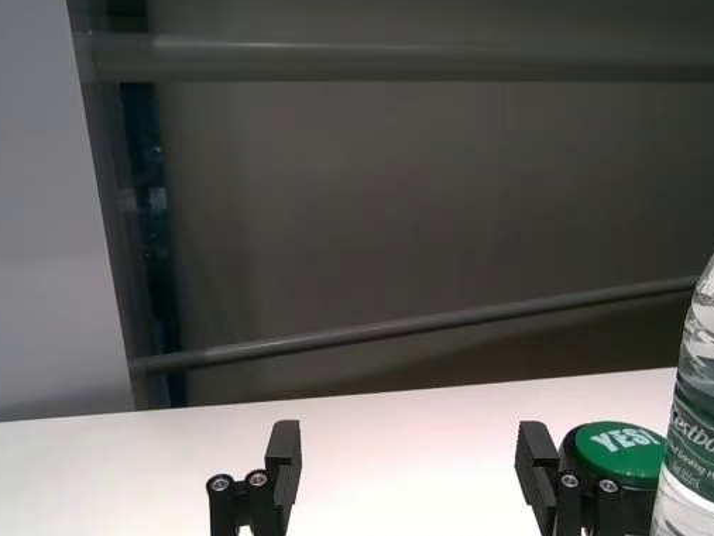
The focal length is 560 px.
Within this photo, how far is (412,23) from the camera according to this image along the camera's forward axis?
74.7cm

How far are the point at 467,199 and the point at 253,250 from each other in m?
0.34

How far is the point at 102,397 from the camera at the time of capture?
0.57 m

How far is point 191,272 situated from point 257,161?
179 millimetres

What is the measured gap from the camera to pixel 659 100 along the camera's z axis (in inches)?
35.59

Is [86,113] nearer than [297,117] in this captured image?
Yes

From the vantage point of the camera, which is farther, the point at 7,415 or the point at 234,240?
the point at 234,240

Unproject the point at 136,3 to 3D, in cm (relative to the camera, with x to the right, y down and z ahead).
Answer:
(-26.3, -31.5, 68.1)

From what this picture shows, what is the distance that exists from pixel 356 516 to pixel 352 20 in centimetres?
60.7

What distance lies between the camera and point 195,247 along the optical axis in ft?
2.51

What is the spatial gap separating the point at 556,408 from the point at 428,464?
0.431 feet

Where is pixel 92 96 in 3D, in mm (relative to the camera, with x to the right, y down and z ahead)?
(-247, -160, 531)

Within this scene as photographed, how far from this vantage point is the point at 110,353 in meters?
0.56

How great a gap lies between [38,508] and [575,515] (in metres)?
0.38

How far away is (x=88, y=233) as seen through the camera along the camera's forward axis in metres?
0.52

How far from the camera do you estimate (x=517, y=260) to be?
0.93 m

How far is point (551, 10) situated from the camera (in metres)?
0.80

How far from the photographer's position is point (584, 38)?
2.704ft

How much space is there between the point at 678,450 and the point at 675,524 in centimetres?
3.7

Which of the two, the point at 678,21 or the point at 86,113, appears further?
the point at 678,21

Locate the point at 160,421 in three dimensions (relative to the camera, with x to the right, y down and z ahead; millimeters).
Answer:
(-164, 128, 462)
